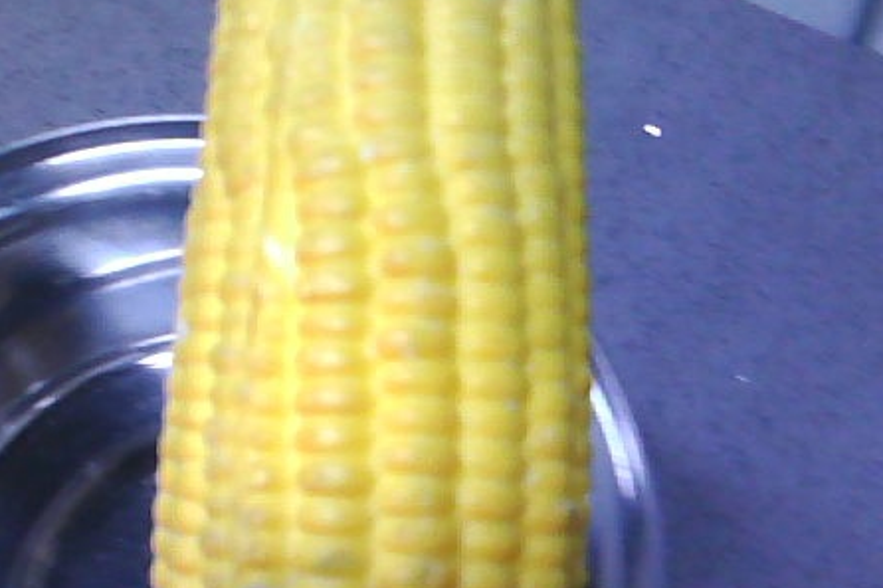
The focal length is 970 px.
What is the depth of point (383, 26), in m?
0.09
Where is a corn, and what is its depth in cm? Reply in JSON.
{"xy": [369, 573], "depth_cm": 8.1}
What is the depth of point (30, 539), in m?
0.33
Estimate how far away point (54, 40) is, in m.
0.50
